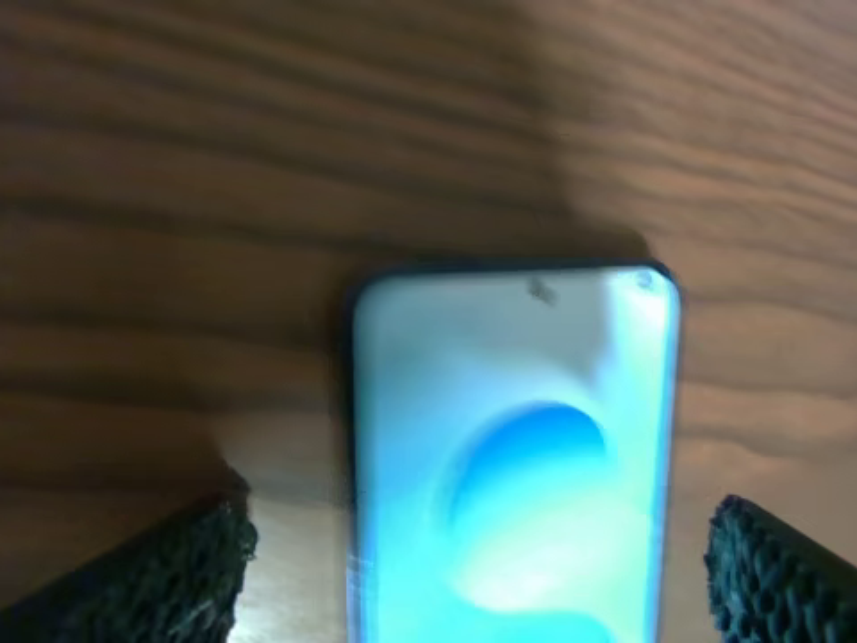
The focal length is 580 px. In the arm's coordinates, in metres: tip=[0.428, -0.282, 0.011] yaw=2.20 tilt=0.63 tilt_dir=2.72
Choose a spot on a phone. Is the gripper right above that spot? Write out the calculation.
Phone: pixel (513, 359)
Where the gripper would land: (442, 501)
Error right in the image ≈ 0.013 m
Error up in the image ≈ 0.025 m
Image right, in the arm's axes = (cos(yaw), sin(yaw)) = (cos(2.20), sin(2.20)) = (-0.589, 0.808)
Image up, in the arm's axes = (-sin(yaw), cos(yaw)) = (-0.808, -0.589)
Move = error right × image right + error up × image up = 0.013 × (-0.589, 0.808) + 0.025 × (-0.808, -0.589) = (-0.028, -0.004) m
Target = tip + move = (0.428, -0.282) + (-0.028, -0.004) = (0.400, -0.286) m
Length of the move = √((-0.028)² + (-0.004)²) = 0.028 m
Lined up (within 0.02 m)? 0.028 ≥ 0.02, so no
